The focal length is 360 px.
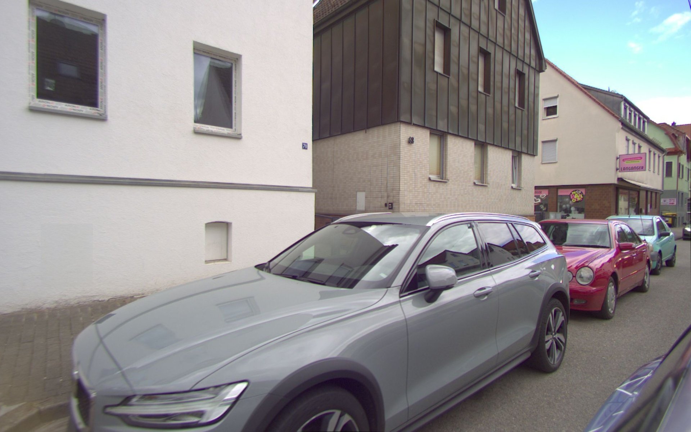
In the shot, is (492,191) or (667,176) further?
(667,176)

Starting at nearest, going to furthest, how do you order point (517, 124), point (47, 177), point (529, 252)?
point (529, 252), point (47, 177), point (517, 124)

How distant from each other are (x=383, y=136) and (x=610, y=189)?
64.9ft

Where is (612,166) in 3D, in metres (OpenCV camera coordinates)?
(16.37, -2.63, 21.58)

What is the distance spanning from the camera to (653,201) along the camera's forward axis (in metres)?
28.5

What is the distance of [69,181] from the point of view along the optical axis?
15.2 feet

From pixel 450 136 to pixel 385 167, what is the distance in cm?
241

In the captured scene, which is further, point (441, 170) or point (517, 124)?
point (517, 124)

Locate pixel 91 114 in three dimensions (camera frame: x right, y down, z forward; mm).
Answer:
(-3298, -1238, 4727)

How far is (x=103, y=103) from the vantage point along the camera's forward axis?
16.5 feet

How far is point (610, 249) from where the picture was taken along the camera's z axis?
5483 millimetres

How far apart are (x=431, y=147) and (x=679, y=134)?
46371 millimetres

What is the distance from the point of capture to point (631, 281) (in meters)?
5.93

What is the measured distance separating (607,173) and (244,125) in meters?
23.7

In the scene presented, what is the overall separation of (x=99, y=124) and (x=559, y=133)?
26.2 meters

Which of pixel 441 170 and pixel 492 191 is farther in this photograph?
pixel 492 191

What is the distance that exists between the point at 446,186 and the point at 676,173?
144 ft

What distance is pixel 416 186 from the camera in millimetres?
9234

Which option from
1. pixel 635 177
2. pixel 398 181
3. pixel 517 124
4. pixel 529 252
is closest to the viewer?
pixel 529 252

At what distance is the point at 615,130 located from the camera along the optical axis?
21438 mm

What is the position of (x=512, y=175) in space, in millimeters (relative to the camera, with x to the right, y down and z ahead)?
(6103, -1260, 12698)

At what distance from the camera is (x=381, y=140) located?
30.6 feet

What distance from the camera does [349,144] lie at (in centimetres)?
1031
